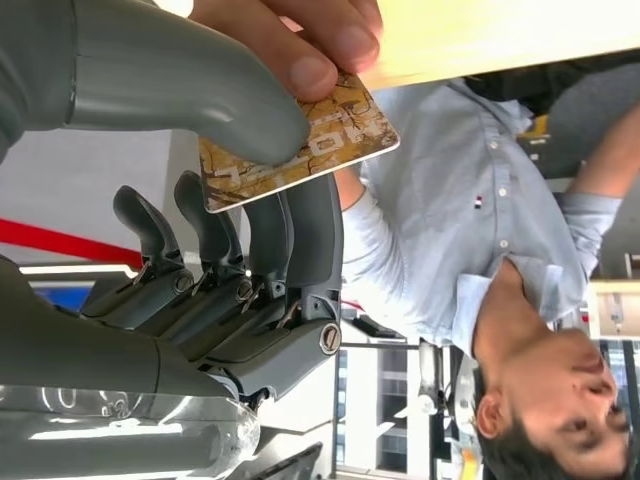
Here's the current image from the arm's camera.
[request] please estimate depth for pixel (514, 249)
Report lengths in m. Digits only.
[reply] 0.618
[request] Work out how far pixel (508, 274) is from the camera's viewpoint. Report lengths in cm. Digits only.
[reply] 61.0
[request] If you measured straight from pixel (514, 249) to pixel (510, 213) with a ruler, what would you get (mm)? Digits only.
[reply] 52
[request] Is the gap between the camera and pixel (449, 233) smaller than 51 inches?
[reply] Yep
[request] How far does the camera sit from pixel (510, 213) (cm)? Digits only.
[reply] 62.1
